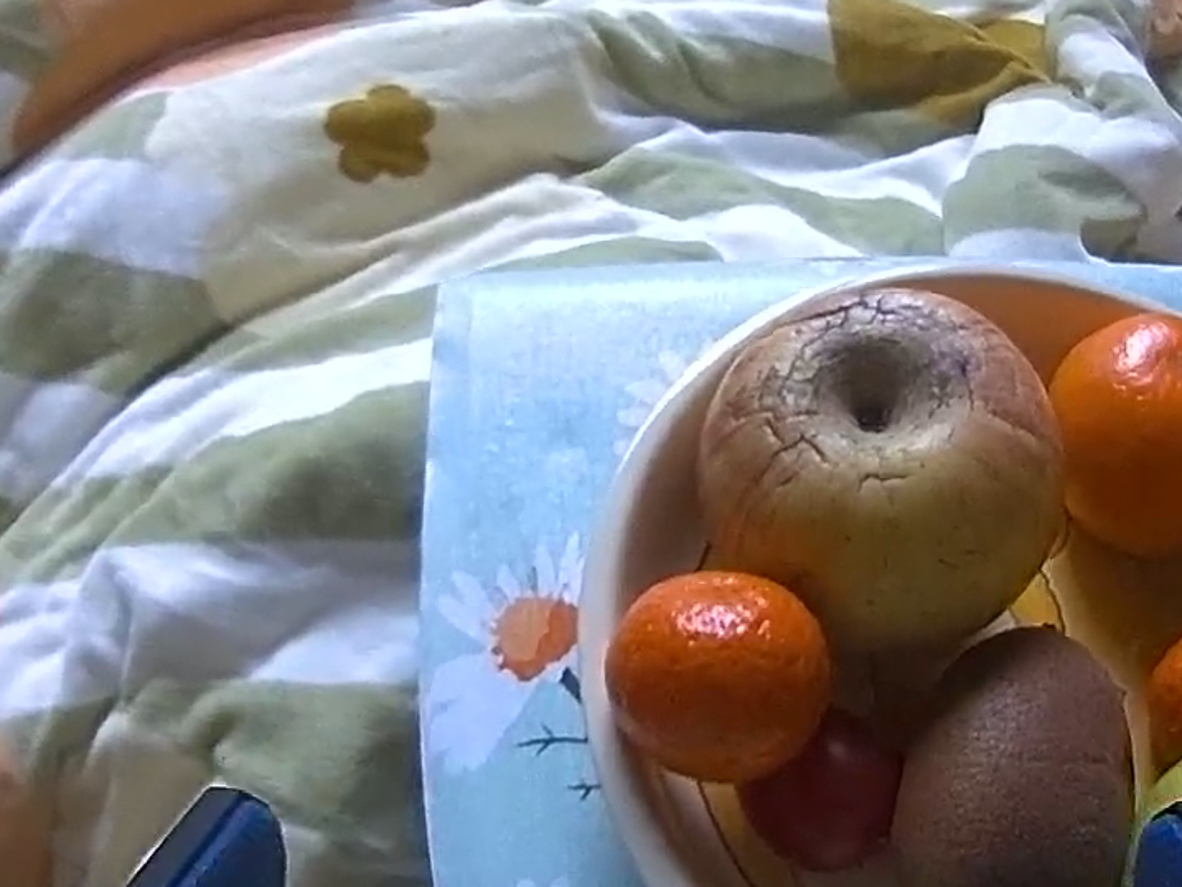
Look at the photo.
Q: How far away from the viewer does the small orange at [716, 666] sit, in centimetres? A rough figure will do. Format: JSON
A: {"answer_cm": 16}
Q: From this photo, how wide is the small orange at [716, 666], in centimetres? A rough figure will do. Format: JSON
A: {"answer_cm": 4}
